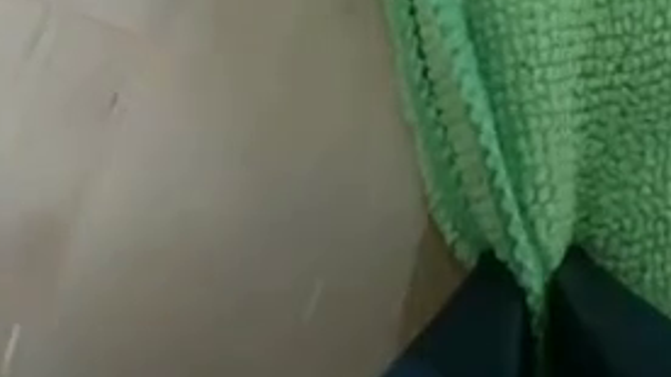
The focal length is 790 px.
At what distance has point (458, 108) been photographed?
0.340 feet

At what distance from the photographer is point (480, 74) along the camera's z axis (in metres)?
0.106

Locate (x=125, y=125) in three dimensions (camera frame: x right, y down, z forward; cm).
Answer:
(-2.4, -0.8, 9.7)

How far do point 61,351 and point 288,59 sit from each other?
4.3 centimetres

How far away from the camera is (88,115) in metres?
0.096

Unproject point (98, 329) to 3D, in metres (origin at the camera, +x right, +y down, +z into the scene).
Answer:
(-0.026, 0.016, 0.093)

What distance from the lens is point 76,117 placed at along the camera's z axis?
0.095 m

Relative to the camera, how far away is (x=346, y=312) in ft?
0.336

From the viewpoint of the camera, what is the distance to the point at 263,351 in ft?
0.324

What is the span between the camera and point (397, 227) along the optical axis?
105 mm

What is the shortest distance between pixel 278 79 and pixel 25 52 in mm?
29

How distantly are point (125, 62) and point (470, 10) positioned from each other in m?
0.045

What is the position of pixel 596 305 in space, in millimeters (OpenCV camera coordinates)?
(28, 13, 83)

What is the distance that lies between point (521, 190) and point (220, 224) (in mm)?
39

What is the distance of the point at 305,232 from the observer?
102 mm

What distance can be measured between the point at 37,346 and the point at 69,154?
2.1 cm

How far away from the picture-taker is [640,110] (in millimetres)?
108

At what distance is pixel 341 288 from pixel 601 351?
3.9cm
